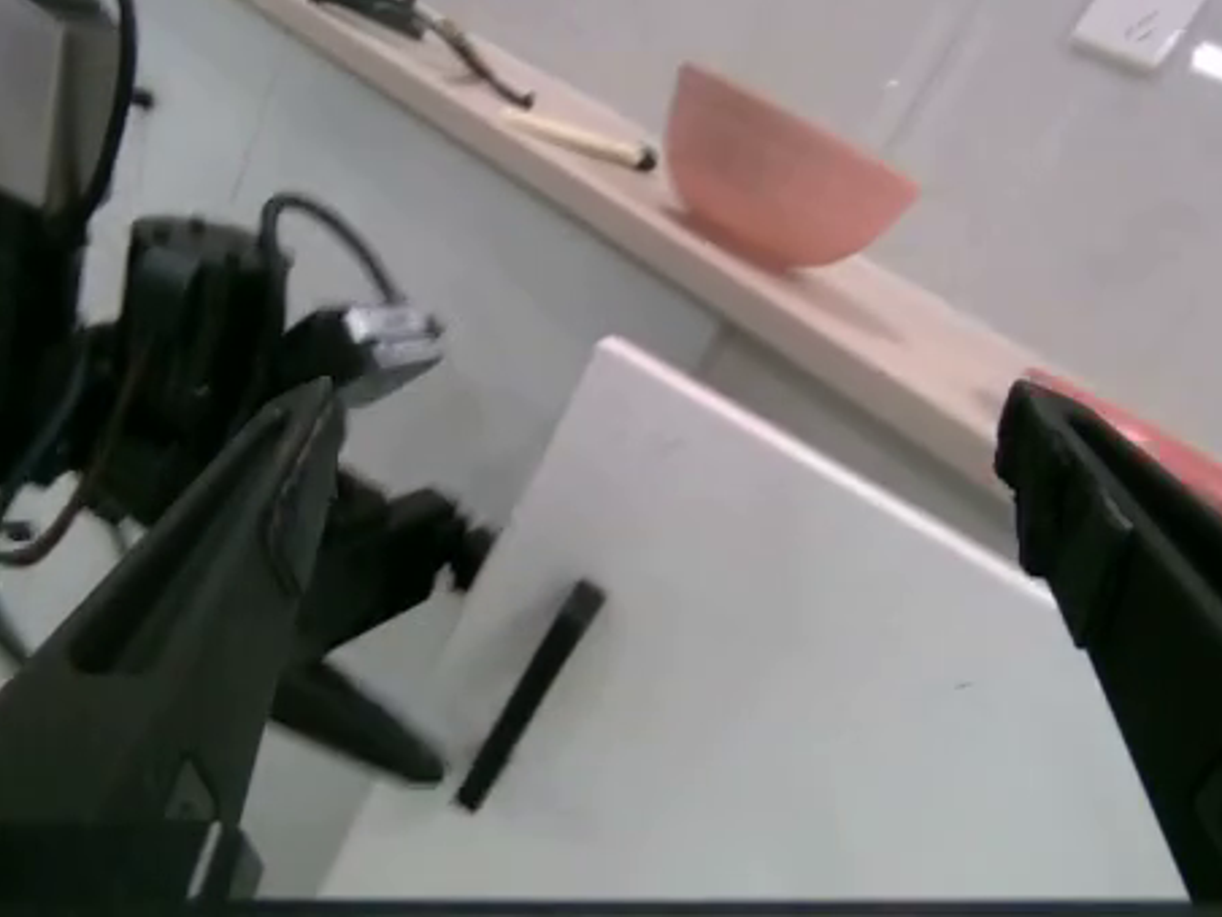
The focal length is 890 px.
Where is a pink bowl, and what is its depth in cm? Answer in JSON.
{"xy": [790, 198], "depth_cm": 42.4}
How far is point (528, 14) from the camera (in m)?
1.208
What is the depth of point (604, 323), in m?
0.440
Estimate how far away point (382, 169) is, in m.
0.529
